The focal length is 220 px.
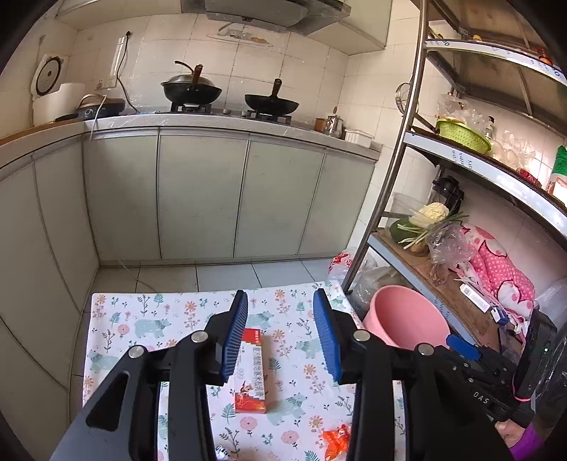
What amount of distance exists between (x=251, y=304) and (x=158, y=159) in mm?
753

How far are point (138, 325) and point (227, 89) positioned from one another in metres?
1.42

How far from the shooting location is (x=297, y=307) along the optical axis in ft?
1.37

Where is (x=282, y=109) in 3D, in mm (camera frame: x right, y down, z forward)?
(2, -717, 1038)

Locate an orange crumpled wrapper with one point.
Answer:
(336, 438)

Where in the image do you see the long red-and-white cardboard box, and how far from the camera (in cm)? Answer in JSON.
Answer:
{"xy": [252, 372], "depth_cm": 26.2}

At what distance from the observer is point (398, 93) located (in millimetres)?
552

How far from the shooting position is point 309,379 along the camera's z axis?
291 mm

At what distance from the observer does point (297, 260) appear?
141.0 centimetres

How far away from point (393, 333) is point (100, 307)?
693 millimetres

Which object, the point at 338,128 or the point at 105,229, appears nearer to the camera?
the point at 105,229

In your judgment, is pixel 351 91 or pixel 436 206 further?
pixel 351 91

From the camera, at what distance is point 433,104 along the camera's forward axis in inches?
29.73

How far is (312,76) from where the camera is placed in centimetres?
125.9

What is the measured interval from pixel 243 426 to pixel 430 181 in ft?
3.76

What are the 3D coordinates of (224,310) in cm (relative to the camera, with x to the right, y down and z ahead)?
(-10.4, 12.5, 37.1)

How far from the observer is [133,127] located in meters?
0.64

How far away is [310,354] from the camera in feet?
1.09

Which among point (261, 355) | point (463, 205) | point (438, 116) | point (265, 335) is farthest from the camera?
point (463, 205)

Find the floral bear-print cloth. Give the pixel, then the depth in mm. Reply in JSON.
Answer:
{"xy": [169, 312], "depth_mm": 331}
